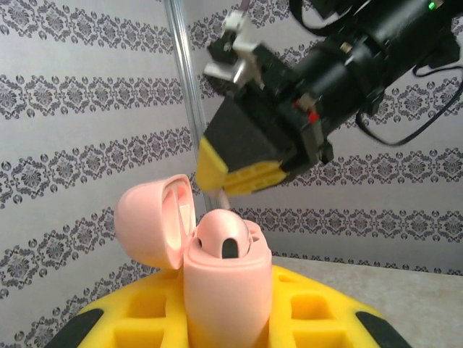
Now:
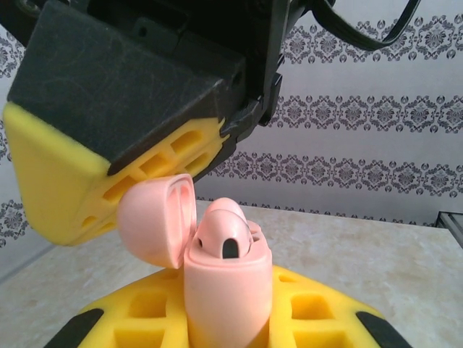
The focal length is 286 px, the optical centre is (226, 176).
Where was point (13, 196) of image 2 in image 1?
[126, 260]
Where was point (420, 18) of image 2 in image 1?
out of view
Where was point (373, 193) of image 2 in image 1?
[455, 245]
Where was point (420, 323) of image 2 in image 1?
out of view
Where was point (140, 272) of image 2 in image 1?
hidden
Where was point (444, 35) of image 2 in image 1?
out of view
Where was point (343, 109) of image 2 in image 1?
[406, 163]
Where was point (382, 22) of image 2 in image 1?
[431, 83]
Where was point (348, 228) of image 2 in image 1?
[427, 284]
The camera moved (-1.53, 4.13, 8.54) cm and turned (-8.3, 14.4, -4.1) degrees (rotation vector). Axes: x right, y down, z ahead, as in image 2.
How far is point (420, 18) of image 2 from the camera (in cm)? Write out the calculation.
Match in image 1: out of view, so can't triangulate
Depth: about 49.2 cm
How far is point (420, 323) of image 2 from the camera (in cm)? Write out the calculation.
Match in image 1: out of view, so can't triangulate
Depth: about 34.8 cm
